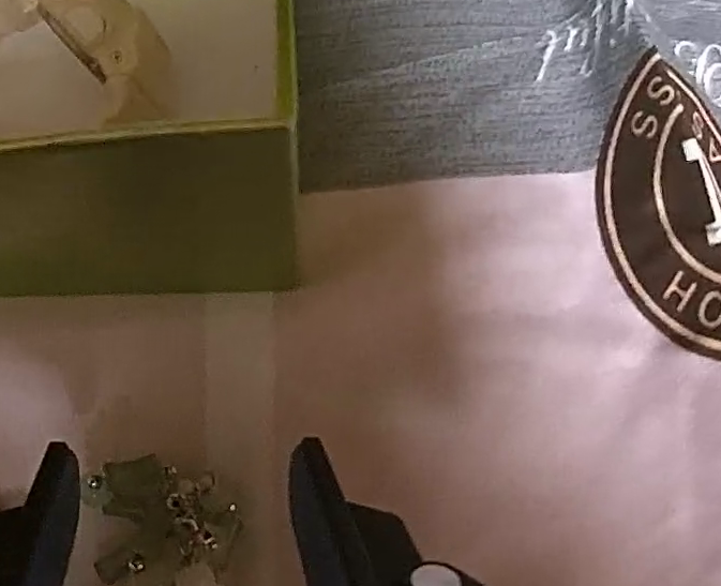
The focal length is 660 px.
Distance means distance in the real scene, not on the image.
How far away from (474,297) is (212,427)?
67 millimetres

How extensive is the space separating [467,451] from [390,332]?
0.032 metres

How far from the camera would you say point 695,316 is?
0.145 metres

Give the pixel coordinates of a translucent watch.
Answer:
[50, 45]

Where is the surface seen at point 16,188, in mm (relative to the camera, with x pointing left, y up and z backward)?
(52, 17, -90)

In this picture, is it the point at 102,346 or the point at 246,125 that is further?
the point at 102,346

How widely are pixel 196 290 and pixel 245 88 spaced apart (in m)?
0.057

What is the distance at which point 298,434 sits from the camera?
0.142m

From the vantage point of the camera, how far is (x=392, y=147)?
0.164 metres

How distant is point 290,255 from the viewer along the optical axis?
0.129 metres

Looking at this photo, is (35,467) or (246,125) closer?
(246,125)

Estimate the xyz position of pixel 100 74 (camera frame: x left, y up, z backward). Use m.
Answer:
(0.056, 0.050, -0.133)

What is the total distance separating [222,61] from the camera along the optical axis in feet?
0.550

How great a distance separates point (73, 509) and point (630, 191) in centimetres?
14.6

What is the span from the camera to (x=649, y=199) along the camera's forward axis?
0.156 metres

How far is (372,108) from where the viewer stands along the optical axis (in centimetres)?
16.6

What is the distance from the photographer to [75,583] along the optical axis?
127mm

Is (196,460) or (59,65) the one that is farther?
(59,65)
